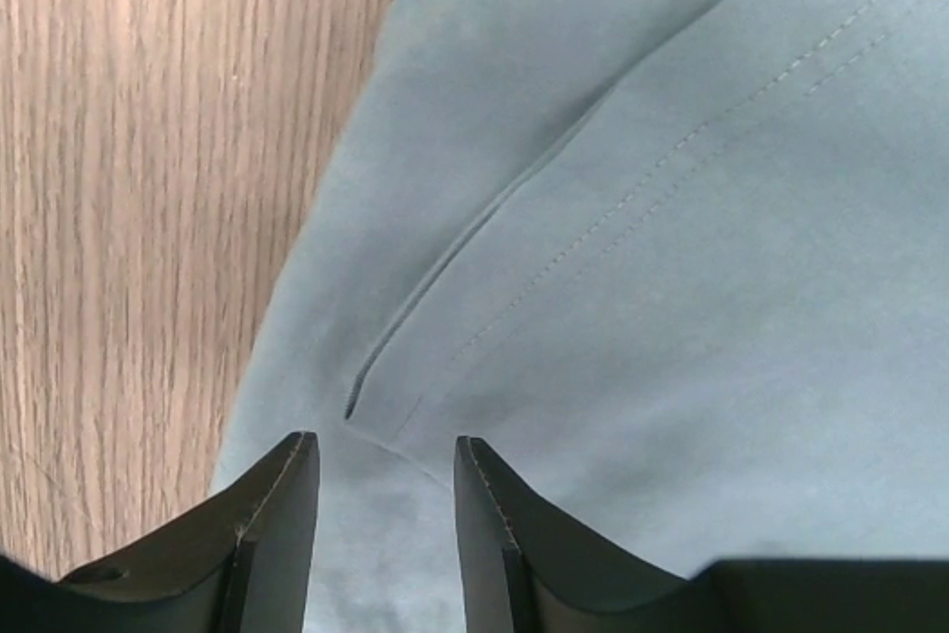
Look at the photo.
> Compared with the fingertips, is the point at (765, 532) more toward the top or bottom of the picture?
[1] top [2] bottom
[2] bottom
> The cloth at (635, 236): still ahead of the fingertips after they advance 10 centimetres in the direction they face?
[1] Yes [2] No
[2] No
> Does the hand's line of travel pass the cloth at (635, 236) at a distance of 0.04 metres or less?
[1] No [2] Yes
[1] No
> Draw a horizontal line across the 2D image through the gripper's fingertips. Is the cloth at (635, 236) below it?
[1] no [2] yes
[1] no
